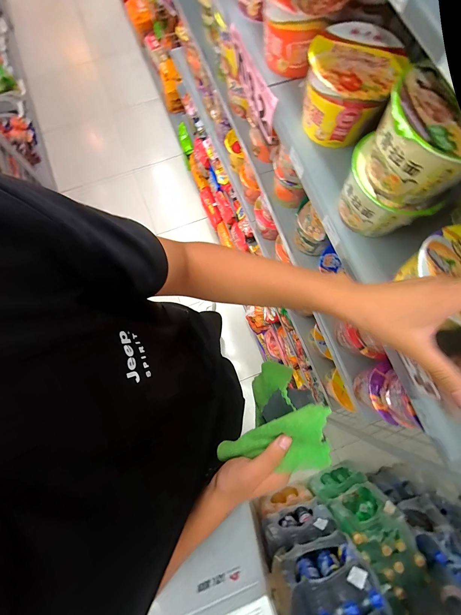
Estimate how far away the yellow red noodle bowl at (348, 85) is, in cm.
46.1
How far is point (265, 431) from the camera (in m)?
0.31
